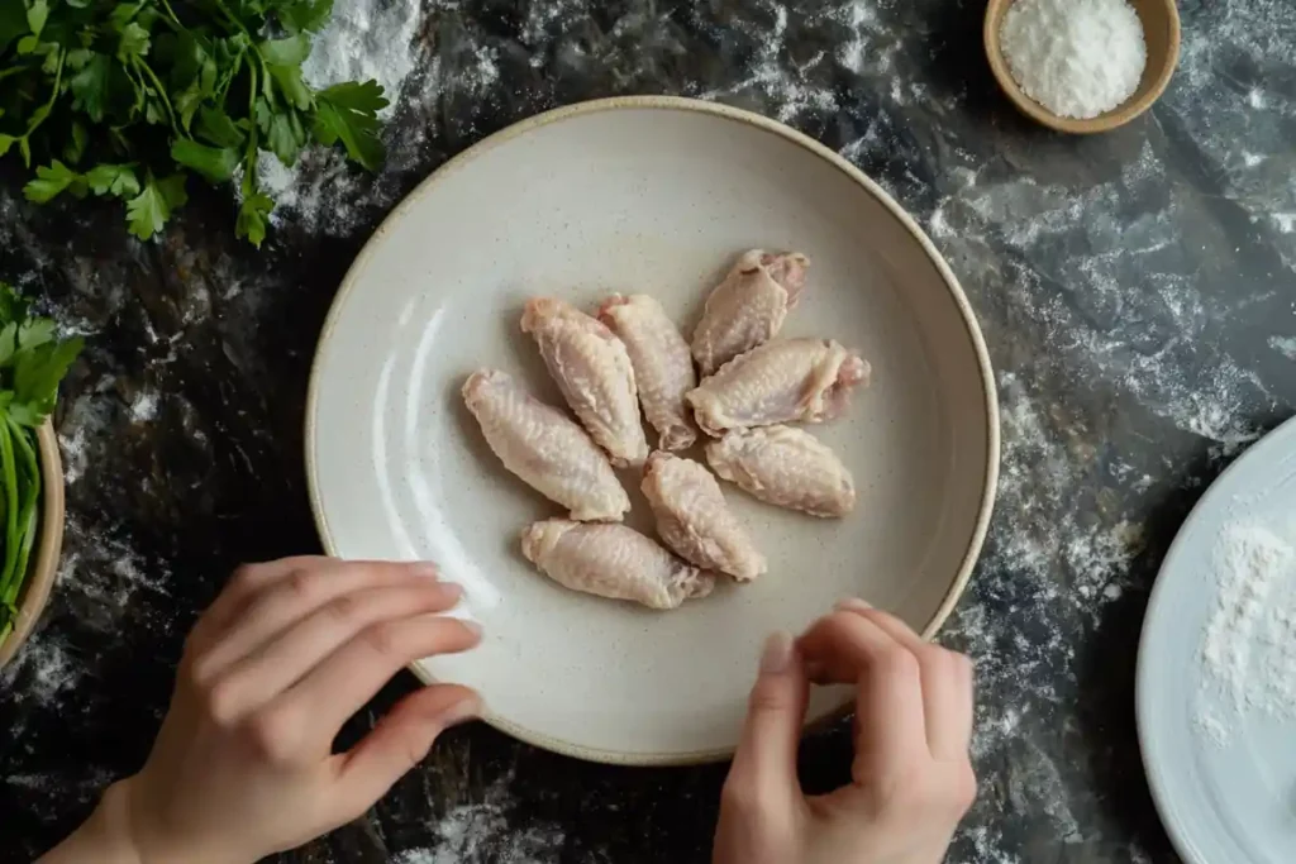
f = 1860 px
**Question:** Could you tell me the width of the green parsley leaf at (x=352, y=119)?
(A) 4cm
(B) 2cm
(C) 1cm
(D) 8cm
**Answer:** (A)

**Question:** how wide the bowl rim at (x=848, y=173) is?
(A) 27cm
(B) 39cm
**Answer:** (A)

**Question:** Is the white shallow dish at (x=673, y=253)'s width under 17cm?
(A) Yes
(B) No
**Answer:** (B)

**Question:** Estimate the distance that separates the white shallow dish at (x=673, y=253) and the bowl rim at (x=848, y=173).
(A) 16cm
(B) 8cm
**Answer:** (B)

